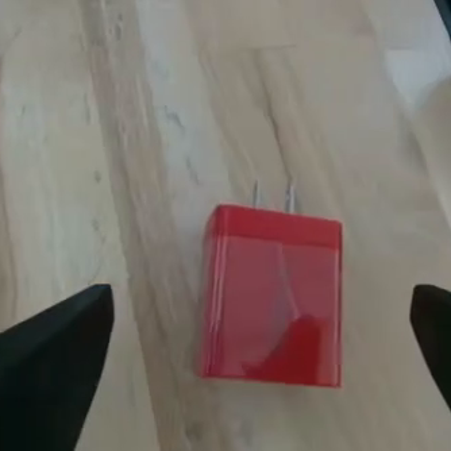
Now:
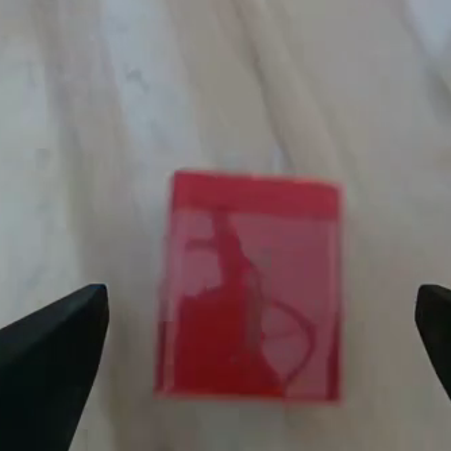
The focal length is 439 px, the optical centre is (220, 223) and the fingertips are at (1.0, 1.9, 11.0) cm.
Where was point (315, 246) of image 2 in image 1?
[324, 268]
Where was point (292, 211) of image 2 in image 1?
[309, 239]
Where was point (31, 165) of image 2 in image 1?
[86, 186]
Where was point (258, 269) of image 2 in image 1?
[283, 284]
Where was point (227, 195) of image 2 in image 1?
[259, 224]
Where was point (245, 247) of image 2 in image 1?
[272, 267]
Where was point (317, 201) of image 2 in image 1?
[326, 234]
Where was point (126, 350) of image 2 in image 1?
[167, 344]
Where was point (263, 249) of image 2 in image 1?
[286, 269]
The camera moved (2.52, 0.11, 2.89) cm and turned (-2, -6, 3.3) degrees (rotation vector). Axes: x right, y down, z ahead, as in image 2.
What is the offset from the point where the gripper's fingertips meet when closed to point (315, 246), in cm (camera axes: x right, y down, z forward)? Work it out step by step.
Match in image 1: (324, 268)
Lens distortion: small
With the camera's turn undone = (324, 268) rotated by (2, 6, -3.3) degrees = (376, 246)
Parallax in x = 376 - 315 = 61 px
Pixels from centre = 376 - 220 = 156 px
Depth = (focal length · move right - pixels from centre · move ahead) / parallax = (439 · 2.52 - 156 · 2.89) / 61 = (1106.28 - 450.84) / 61 = 655.44 / 61 = 10.7 cm
Right of the camera = (x - centre x) · depth / focal length = (315 - 220) · 10.7 / 439 = 2.3 cm
Down from the camera = (y - centre y) · depth / focal length = (246 - 223) · 10.7 / 439 = 0.6 cm
From the fingertips = (right, down, depth) - fingertips = (2.3, 0.6, 10.7) - (1.0, 1.9, 11.0) = (1.3, -1.3, -0.3) cm
Between the fingers? maybe
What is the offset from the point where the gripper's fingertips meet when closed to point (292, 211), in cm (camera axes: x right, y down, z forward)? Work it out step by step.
Match in image 1: (309, 239)
Lens distortion: small
With the camera's turn undone = (309, 239) rotated by (2, 6, -3.3) degrees = (358, 217)
Parallax in x = 358 - 292 = 66 px
Pixels from centre = 358 - 220 = 138 px
Depth = (focal length · move right - pixels from centre · move ahead) / parallax = (439 · 2.52 - 138 · 2.89) / 66 = (1106.28 - 398.82) / 66 = 707.46 / 66 = 10.7 cm
Right of the camera = (x - centre x) · depth / focal length = (292 - 220) · 10.7 / 439 = 1.8 cm
Down from the camera = (y - centre y) · depth / focal length = (211 - 223) · 10.7 / 439 = -0.3 cm
From the fingertips = (right, down, depth) - fingertips = (1.8, -0.3, 10.7) - (1.0, 1.9, 11.0) = (0.8, -2.2, -0.3) cm
Between the fingers? no
